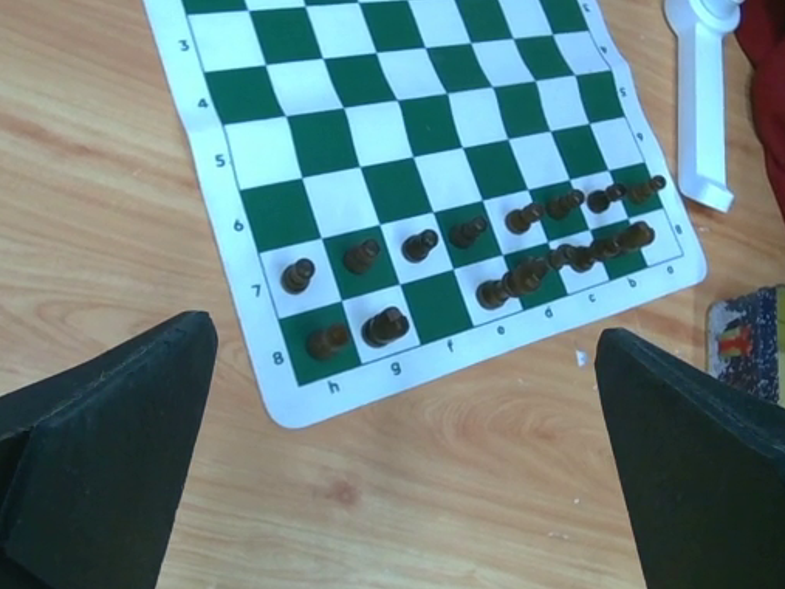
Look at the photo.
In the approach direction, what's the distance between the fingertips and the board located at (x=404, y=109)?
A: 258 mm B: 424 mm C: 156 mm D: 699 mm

A

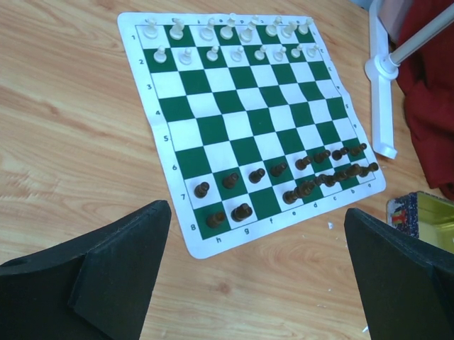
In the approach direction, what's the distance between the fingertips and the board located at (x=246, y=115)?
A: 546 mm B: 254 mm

B

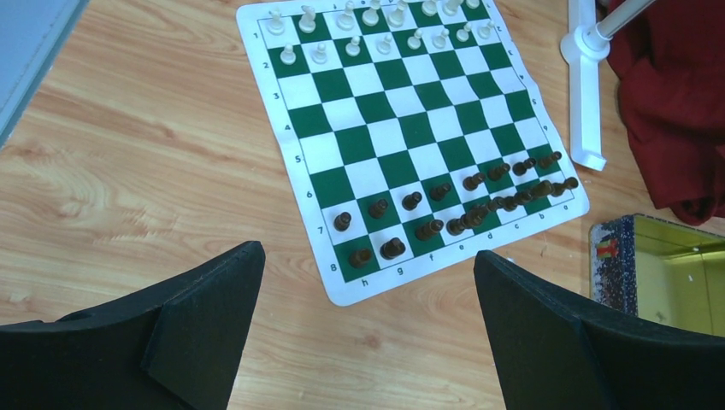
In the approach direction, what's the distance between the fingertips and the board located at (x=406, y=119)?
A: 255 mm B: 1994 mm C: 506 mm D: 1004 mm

A

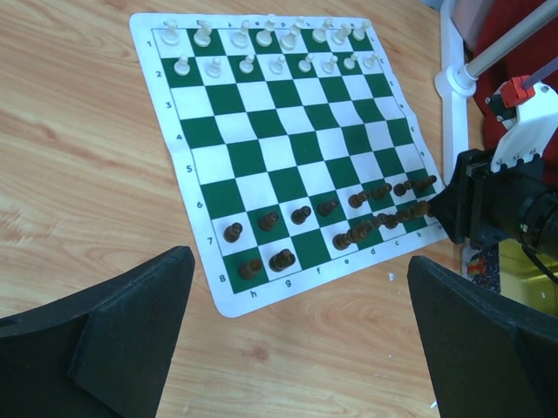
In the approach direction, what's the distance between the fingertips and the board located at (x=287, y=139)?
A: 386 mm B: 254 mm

B

